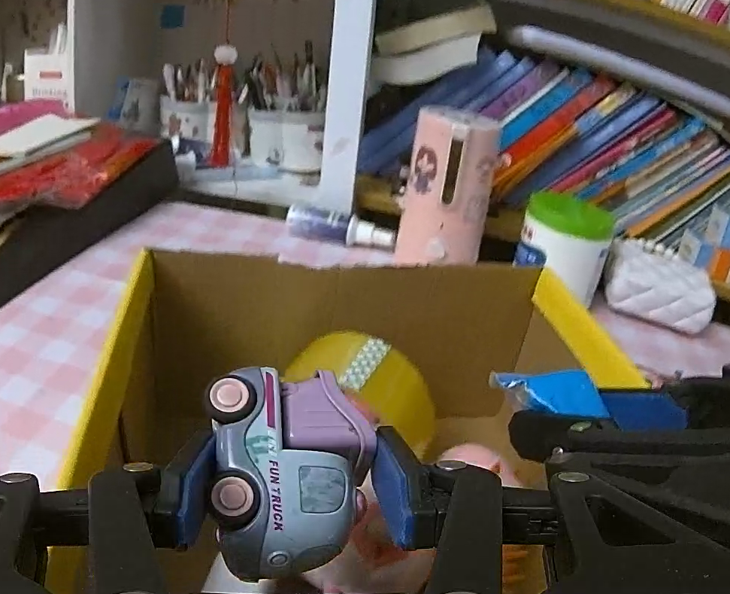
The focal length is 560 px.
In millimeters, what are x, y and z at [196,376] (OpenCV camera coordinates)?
(-100, 48, 324)

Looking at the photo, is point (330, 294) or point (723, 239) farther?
point (723, 239)

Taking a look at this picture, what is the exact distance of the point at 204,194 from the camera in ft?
2.359

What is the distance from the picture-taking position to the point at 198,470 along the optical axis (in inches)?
4.55

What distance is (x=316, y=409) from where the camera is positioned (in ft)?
0.484

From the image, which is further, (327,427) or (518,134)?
(518,134)

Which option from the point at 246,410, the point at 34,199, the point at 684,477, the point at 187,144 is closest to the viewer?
the point at 684,477

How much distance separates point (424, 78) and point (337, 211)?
18.2 centimetres

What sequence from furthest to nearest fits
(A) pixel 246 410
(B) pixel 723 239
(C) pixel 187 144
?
(C) pixel 187 144, (B) pixel 723 239, (A) pixel 246 410

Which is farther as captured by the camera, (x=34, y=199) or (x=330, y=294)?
(x=34, y=199)

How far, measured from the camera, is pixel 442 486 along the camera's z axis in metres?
0.106

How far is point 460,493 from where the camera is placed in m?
0.094

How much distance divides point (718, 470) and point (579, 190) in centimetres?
61.1

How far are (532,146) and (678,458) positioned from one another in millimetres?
585

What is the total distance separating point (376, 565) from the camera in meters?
0.210

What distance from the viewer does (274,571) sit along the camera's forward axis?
4.90 inches

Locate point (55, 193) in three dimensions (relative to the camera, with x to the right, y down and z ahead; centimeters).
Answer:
(-31.3, -10.8, 50.3)

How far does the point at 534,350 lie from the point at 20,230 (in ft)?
1.572

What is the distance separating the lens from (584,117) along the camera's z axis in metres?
0.620

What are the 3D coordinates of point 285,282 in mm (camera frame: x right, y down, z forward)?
(-44, -8, 309)

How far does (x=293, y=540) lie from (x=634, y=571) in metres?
0.084

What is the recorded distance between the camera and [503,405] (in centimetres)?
38.4

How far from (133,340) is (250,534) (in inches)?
5.77
